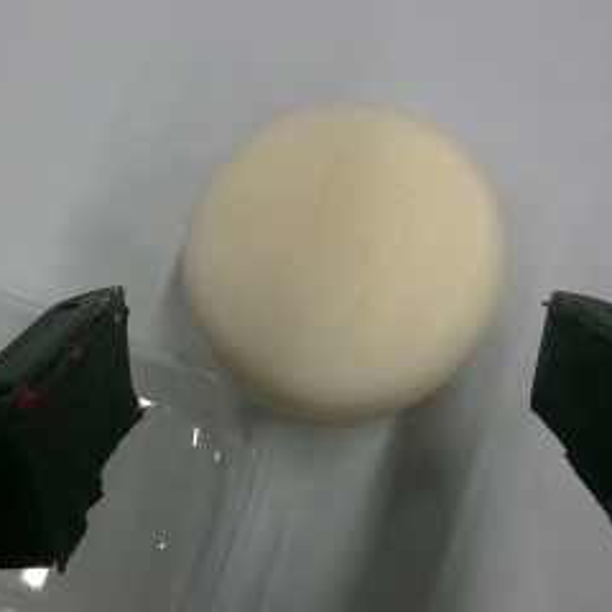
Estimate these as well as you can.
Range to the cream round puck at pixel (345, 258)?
10.5cm.
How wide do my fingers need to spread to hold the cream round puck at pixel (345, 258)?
6.1cm.
